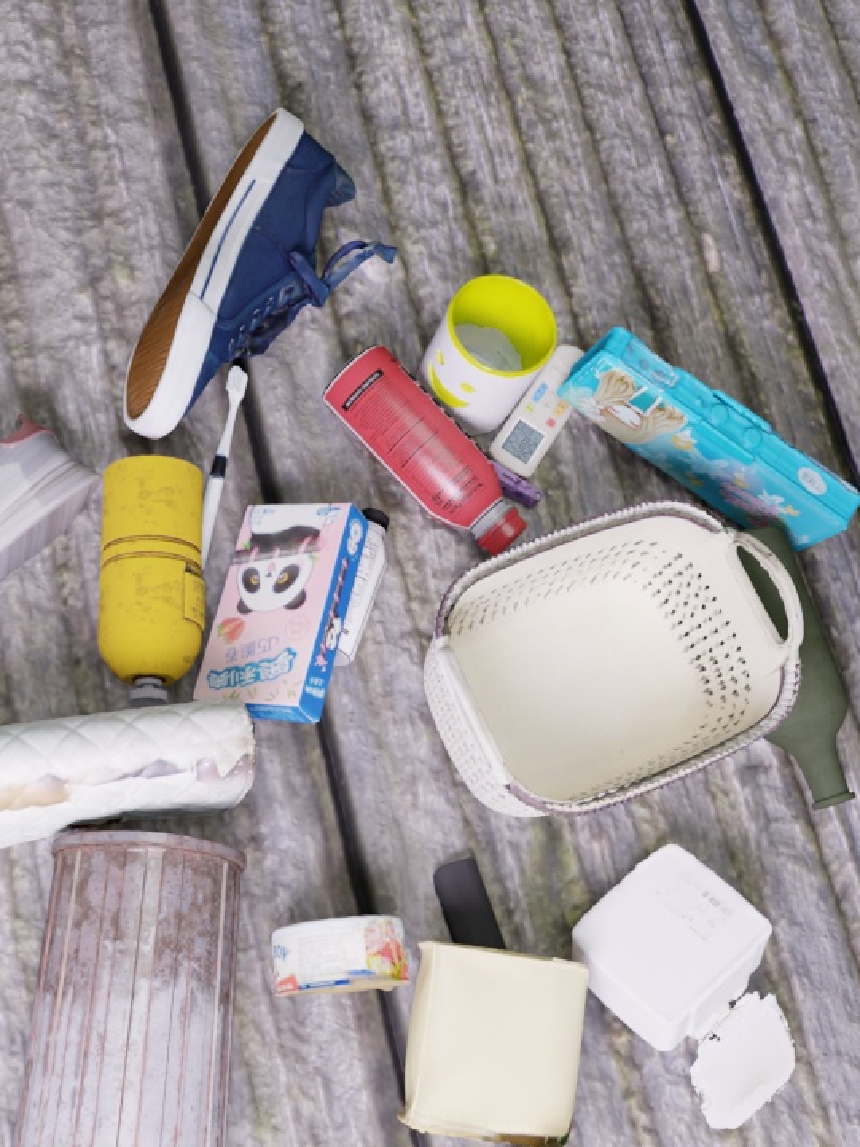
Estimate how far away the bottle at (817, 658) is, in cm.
107.5
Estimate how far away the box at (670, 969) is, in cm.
97.4
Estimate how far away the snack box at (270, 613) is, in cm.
100.7
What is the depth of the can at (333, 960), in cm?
93.1
